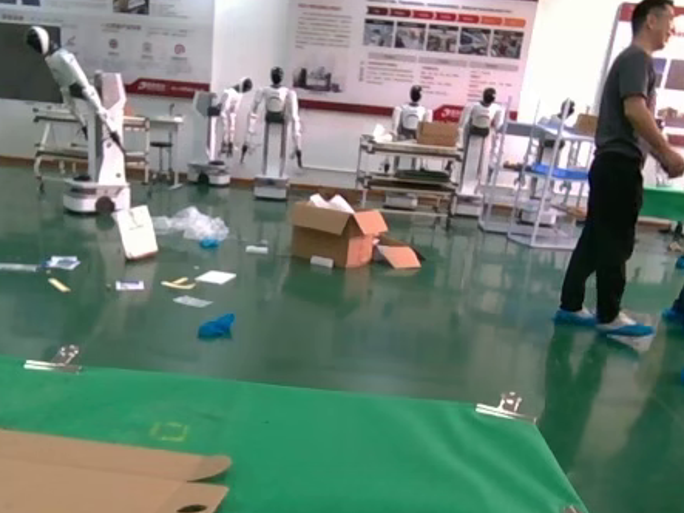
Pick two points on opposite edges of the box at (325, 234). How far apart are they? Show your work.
Actual size ≈ 60.0 cm
Endpoints: (293, 231), (374, 240)
Size in the image = √((374 − 293)² + (240 − 231)²) = 81 px
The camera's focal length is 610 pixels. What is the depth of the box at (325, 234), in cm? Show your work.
Depth = focal length × actual size / size in the image = 610 × 60.0 / 81 = 451.9 cm
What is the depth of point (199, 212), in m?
5.313
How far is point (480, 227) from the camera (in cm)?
600.5
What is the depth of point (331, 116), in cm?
591.0
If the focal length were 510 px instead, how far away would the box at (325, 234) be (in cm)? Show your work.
Depth = focal length × actual size / size in the image = 510 × 60.0 / 81 = 377.8 cm
